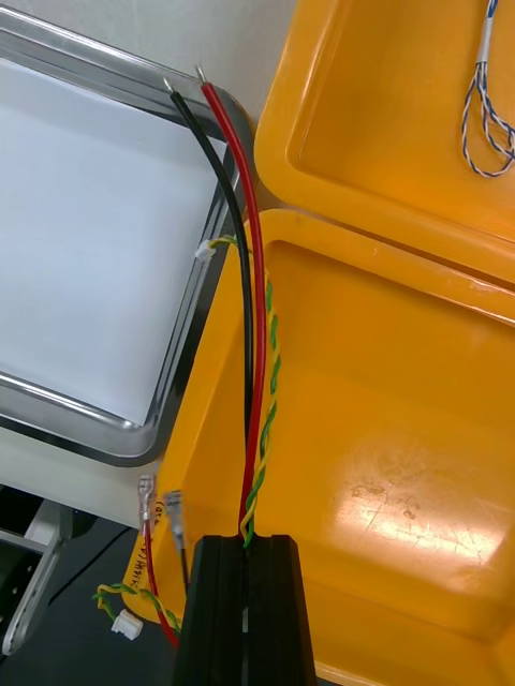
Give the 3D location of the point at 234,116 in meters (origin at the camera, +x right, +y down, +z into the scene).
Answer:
(-0.007, -0.119, 0.222)

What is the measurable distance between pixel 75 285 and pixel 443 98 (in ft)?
0.842

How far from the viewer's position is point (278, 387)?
30.6cm

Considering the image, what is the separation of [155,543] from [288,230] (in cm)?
22.5

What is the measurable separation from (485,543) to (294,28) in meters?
0.377

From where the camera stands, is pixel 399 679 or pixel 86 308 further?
pixel 399 679

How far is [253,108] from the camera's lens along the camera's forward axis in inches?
9.76

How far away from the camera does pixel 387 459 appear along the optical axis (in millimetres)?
319

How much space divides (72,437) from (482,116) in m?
0.334

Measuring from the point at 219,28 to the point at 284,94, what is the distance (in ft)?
0.296

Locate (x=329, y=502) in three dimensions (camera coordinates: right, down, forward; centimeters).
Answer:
(6.5, 12.8, 33.8)

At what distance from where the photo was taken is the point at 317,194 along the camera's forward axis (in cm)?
19.8

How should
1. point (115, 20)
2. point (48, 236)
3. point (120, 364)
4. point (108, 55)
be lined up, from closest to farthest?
point (108, 55) → point (115, 20) → point (48, 236) → point (120, 364)

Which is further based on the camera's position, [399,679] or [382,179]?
[399,679]

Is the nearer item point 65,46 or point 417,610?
point 65,46

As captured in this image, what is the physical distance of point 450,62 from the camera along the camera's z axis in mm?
228

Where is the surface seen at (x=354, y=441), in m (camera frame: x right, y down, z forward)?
(0.079, 0.074, 0.316)

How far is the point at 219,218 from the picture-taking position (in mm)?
256

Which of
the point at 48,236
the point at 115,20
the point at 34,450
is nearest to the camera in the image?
the point at 115,20

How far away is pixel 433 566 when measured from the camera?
350 millimetres

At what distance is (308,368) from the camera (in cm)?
29.9

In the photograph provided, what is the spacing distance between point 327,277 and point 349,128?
0.290 feet

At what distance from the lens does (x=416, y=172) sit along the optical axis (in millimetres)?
248
